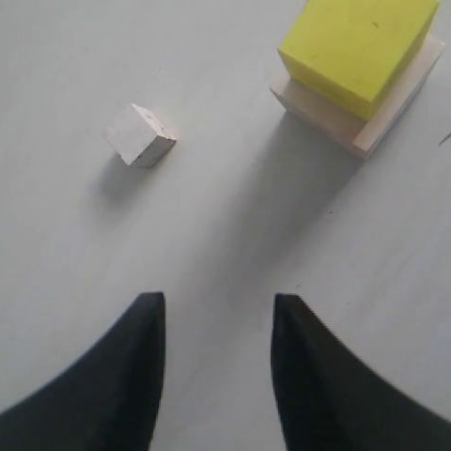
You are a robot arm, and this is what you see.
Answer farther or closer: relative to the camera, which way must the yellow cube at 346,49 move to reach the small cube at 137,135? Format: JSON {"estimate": "farther"}
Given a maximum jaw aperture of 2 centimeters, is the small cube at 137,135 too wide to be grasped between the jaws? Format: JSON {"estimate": true}
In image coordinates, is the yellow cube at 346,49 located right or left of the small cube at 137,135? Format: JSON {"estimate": "right"}
